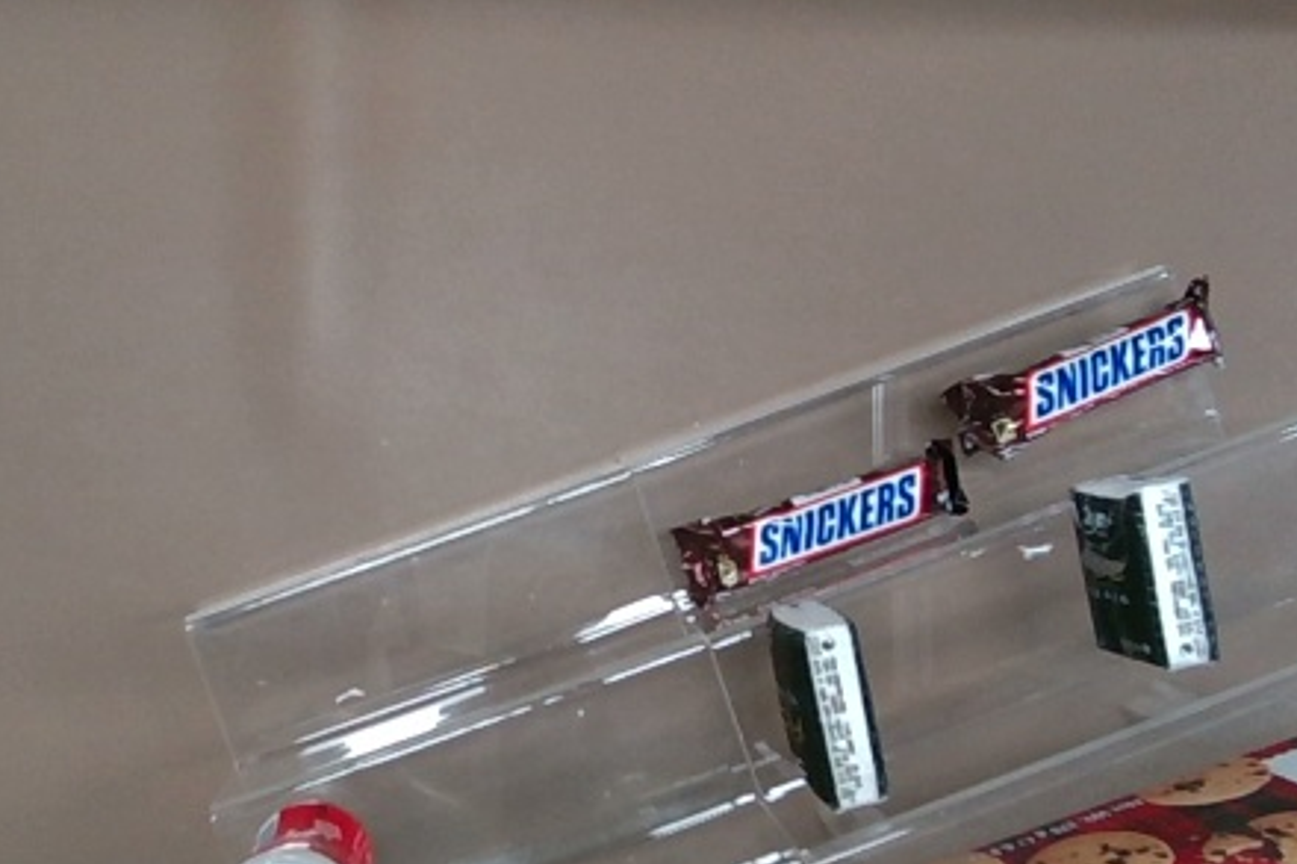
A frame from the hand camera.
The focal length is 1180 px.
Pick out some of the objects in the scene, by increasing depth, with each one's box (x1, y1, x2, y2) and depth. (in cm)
- chocolate bar: [769, 599, 887, 811]; 43.7 cm
- chocolate bar: [1073, 478, 1220, 669]; 45.2 cm
- chocolate bar: [672, 442, 967, 607]; 50.0 cm
- chocolate bar: [943, 277, 1220, 457]; 53.2 cm

